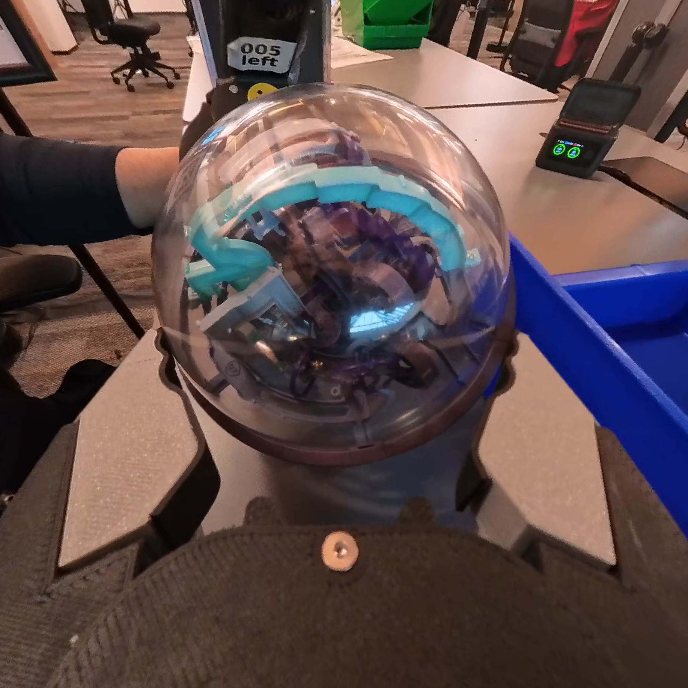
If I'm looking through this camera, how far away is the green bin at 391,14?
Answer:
Approximately 86 cm.
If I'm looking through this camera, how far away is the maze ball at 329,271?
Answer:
Approximately 10 cm.
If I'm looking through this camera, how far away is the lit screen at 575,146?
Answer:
Approximately 40 cm.
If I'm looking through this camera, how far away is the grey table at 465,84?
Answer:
Approximately 70 cm.
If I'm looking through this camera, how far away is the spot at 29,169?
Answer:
Approximately 26 cm.
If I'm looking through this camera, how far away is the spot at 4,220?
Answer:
Approximately 27 cm.
